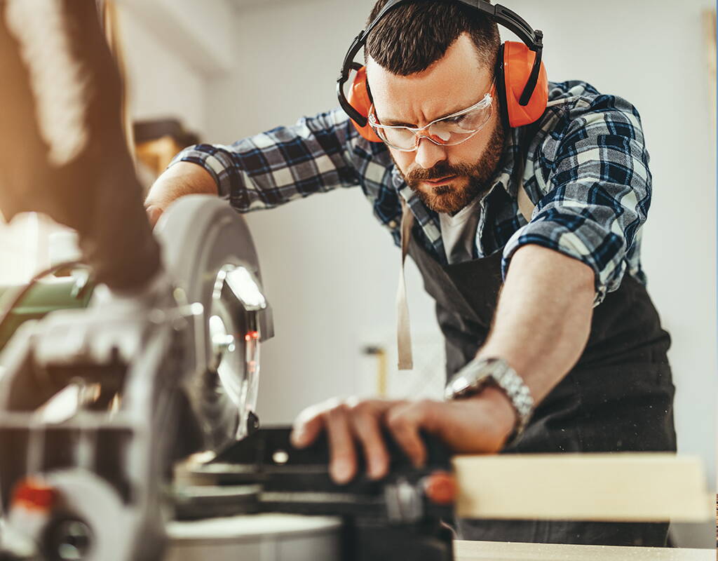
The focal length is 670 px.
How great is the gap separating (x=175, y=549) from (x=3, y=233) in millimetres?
258

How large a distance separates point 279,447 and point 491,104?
10.7 inches

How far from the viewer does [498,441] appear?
314 millimetres

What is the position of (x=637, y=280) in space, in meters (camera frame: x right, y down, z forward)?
(0.23, 0.00, 0.55)

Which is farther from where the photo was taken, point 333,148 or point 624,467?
point 333,148

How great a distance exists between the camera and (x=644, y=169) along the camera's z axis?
500 mm

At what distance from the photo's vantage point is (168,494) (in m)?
0.30

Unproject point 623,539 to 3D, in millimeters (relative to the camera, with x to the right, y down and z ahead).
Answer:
(207, 202, 526)

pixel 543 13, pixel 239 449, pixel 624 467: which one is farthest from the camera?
pixel 543 13

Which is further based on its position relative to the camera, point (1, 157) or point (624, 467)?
point (1, 157)

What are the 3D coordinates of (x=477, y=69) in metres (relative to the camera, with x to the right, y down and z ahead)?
(0.08, -0.14, 0.45)

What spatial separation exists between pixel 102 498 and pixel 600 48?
18.2 inches

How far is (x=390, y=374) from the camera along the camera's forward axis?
18.8 inches

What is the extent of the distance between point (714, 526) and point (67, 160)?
529 millimetres

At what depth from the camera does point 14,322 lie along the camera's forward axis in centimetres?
40

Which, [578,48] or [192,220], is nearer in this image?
[192,220]

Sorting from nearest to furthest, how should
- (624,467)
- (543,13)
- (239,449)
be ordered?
(624,467) → (239,449) → (543,13)

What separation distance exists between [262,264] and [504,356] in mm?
194

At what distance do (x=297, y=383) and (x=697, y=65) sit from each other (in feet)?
1.29

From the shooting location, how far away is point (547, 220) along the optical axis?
1.38 feet

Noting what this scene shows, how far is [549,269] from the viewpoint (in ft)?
1.30

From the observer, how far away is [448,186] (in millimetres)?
480

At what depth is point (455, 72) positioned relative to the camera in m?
0.43
